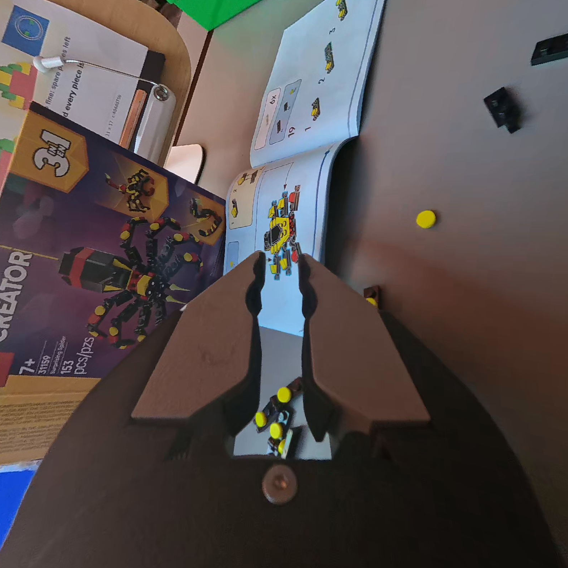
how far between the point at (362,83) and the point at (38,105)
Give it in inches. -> Estimated: 7 in.
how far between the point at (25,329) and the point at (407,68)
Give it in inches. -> Estimated: 10 in.
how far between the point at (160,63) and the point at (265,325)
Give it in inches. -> Estimated: 9 in.
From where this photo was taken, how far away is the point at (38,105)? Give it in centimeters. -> Approximately 15 cm.
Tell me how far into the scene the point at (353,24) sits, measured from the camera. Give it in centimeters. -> 20 cm or so.
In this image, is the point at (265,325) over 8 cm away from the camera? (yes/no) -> yes
